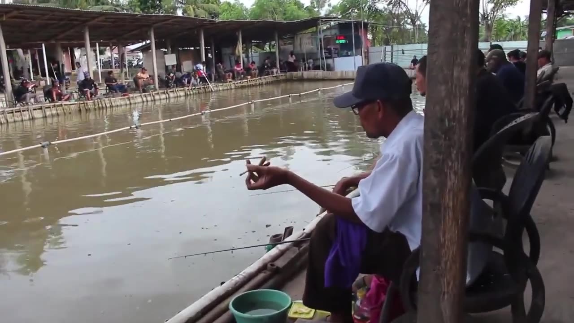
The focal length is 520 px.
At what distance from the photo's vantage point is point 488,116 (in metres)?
3.59

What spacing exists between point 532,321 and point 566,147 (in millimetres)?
4489

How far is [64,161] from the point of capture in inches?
329

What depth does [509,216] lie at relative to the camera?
1.89 metres

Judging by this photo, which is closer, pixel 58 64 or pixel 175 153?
pixel 175 153

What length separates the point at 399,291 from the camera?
1919 mm

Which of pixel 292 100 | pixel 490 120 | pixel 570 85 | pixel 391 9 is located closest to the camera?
pixel 490 120

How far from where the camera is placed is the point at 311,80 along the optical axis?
1023 inches

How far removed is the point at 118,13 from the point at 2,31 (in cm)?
331

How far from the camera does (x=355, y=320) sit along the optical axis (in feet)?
7.22

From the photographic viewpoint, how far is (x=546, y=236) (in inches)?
126

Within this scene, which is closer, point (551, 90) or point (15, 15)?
point (551, 90)

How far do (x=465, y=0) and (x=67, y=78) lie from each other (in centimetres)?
2186

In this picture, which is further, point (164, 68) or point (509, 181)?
point (164, 68)

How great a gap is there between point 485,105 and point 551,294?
1.51 m

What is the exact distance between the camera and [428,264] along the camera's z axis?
1.47 metres

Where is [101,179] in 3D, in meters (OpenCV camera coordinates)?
(-2.57, 0.25, 7.18)

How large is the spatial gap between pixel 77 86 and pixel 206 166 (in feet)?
37.1

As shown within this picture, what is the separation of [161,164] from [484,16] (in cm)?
2610

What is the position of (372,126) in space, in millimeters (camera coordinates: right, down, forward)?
(317, -128, 1919)

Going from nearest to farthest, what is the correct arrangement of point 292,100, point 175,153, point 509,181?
point 509,181 < point 175,153 < point 292,100

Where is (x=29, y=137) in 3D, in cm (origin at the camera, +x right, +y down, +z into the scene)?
(-538, -49, 1085)

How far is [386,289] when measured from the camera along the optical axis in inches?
86.0
